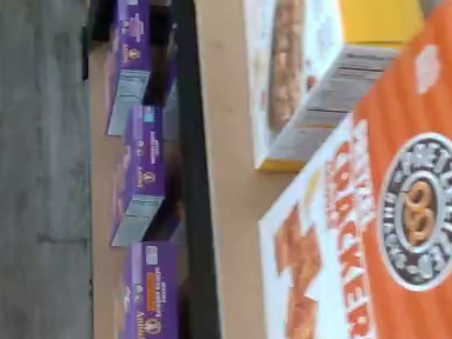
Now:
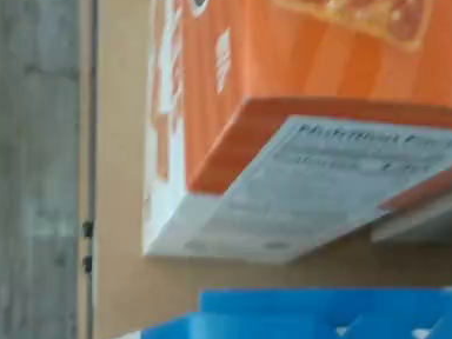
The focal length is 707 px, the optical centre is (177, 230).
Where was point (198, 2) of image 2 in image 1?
[409, 279]
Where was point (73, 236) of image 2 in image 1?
out of view
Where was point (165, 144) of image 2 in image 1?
out of view
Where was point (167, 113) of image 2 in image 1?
out of view
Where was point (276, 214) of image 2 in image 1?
out of view
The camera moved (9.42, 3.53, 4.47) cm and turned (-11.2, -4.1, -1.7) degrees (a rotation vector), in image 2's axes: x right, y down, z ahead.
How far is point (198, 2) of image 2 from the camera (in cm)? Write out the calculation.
Same point in image 1: (409, 279)
Lens distortion: small
Without the rotation = (409, 279) rotated by (11.2, 4.1, 1.7) degrees = (468, 148)
Disparity in x = 468 - 198 = 270 px
Pixels from centre = 468 - 177 = 291 px
Depth = (focal length * move right - pixels from centre * move ahead) / disparity = (707 * 9.42 - 291 * 4.47) / 270 = (6659.94 - 1300.77) / 270 = 5359.17 / 270 = 19.8 cm
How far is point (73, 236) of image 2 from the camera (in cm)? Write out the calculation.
Same point in image 1: out of view, so can't triangulate
Depth ~ 106.7 cm
